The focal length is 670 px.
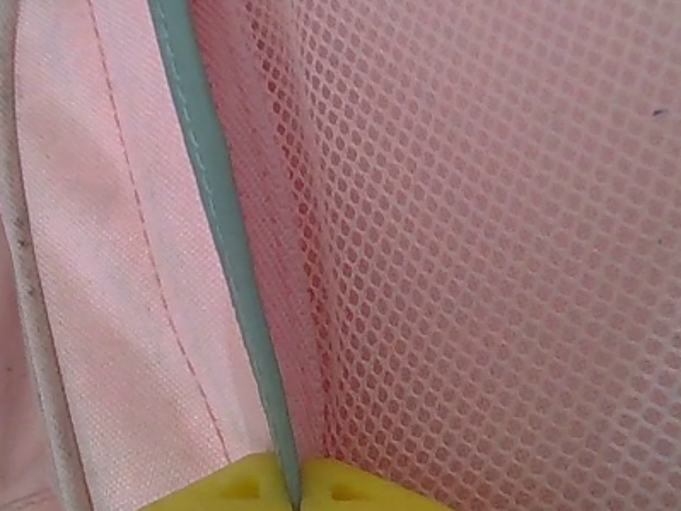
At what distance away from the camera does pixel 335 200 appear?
112 mm

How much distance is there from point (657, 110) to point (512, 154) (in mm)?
21

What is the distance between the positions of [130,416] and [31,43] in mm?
77

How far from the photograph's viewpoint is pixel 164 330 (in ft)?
0.36

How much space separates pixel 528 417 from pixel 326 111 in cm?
5.8

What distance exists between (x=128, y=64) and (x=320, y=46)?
34 millimetres

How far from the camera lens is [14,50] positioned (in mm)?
133

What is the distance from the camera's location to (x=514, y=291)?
103mm

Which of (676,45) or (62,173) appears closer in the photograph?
(676,45)

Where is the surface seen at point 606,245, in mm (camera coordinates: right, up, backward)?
(38, 2, -98)

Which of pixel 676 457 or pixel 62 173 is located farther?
pixel 62 173

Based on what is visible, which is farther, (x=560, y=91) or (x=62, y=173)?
(x=62, y=173)

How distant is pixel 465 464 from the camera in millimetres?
103

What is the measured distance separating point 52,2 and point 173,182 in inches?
2.03

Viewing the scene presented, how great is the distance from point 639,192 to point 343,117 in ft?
0.15

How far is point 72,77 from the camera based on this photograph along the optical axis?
124mm

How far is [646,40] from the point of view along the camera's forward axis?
9.7cm

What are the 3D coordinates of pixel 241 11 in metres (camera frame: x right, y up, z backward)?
(-0.018, 0.043, -0.116)

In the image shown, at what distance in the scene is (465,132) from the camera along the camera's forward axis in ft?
0.34

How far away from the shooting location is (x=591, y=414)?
9.7cm

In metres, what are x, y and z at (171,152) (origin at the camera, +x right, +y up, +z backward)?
(-0.028, 0.017, -0.109)
